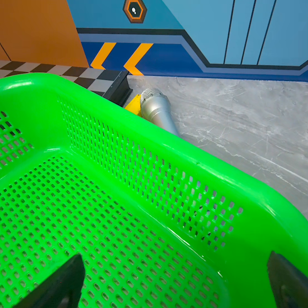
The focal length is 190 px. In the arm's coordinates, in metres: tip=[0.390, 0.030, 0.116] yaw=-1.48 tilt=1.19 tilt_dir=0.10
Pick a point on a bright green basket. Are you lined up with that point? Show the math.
Bright green basket: at (204, 171)
Where the gripper would land if lowered straight down: (179, 297)
Gap right in the image: about 0.021 m
Gap up in the image: about 0.067 m
Image right, in the arm's axes = (cos(yaw), sin(yaw)) = (cos(-1.48), sin(-1.48)) = (0.091, -0.996)
Image up, in the arm's axes = (-sin(yaw), cos(yaw)) = (0.996, 0.091)
Move = gap right * image right + gap up * image up = 0.021 * (0.091, -0.996) + 0.067 * (0.996, 0.091) = (0.069, -0.015) m
Goal = tip + move = (0.390, 0.030) + (0.069, -0.015) = (0.459, 0.015) m
Distance to move = sqrt(0.069^2 + (-0.015)^2) = 0.071 m
Lined up (within 0.02 m)? 0.071 >= 0.02, so no
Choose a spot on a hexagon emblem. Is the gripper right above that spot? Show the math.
Hexagon emblem: at (134, 9)
Where the gripper would land if lowered straight down: (179, 297)
Gap right in the image: about -0.085 m
Gap up in the image: about 0.421 m
Image right, in the arm's axes = (cos(yaw), sin(yaw)) = (cos(-1.48), sin(-1.48)) = (0.091, -0.996)
Image up, in the arm's axes = (-sin(yaw), cos(yaw)) = (0.996, 0.091)
Move = gap right * image right + gap up * image up = -0.085 * (0.091, -0.996) + 0.421 * (0.996, 0.091) = (0.412, 0.123) m
Goal = tip + move = (0.390, 0.030) + (0.412, 0.123) = (0.802, 0.153) m
Distance to move = sqrt(0.412^2 + 0.123^2) = 0.430 m
Lined up (within 0.02 m)? 0.430 >= 0.02, so no
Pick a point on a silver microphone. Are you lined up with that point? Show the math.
Silver microphone: at (156, 106)
Where the gripper would land if lowered straight down: (179, 297)
Gap right in the image: about -0.035 m
Gap up in the image: about 0.221 m
Image right, in the arm's axes = (cos(yaw), sin(yaw)) = (cos(-1.48), sin(-1.48)) = (0.091, -0.996)
Image up, in the arm's axes = (-sin(yaw), cos(yaw)) = (0.996, 0.091)
Move = gap right * image right + gap up * image up = -0.035 * (0.091, -0.996) + 0.221 * (0.996, 0.091) = (0.217, 0.055) m
Goal = tip + move = (0.390, 0.030) + (0.217, 0.055) = (0.607, 0.085) m
Distance to move = sqrt(0.217^2 + 0.055^2) = 0.224 m
Lined up (within 0.02 m)? 0.224 >= 0.02, so no
